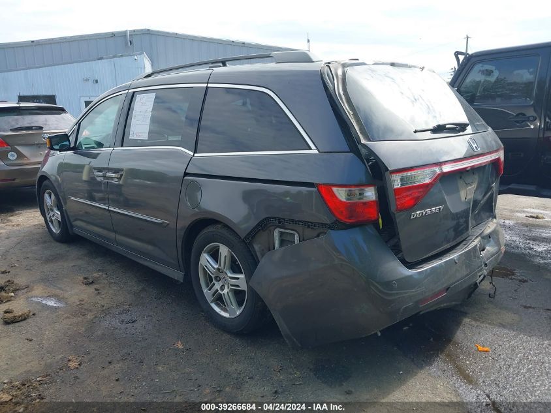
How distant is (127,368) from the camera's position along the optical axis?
2739mm

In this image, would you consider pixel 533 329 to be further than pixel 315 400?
Yes

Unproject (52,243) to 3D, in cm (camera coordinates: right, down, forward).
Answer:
(-265, 44, 530)

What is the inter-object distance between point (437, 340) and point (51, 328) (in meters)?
2.73

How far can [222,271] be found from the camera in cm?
305

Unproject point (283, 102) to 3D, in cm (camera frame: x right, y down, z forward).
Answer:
(5, -62, 265)

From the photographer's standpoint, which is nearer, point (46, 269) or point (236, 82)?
point (236, 82)

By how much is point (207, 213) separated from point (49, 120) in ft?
19.5

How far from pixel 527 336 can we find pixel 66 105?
18233 mm

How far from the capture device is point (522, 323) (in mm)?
3165

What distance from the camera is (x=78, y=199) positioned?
4.51 metres

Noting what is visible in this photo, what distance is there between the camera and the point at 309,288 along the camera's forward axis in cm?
243

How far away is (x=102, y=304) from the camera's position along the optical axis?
3644mm

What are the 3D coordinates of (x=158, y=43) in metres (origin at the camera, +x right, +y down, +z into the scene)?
(-6.03, -8.40, 22.94)

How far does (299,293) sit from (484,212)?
1574mm

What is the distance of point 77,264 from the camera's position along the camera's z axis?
4568 mm

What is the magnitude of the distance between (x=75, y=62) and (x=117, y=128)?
50.4 feet

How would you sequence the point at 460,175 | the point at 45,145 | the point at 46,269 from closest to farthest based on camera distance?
the point at 460,175
the point at 46,269
the point at 45,145

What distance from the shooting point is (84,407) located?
240 cm

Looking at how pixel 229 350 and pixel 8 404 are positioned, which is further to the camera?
pixel 229 350

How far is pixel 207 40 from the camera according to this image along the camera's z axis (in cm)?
2280

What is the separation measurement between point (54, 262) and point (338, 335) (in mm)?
3434

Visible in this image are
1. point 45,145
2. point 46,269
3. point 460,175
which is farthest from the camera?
point 45,145
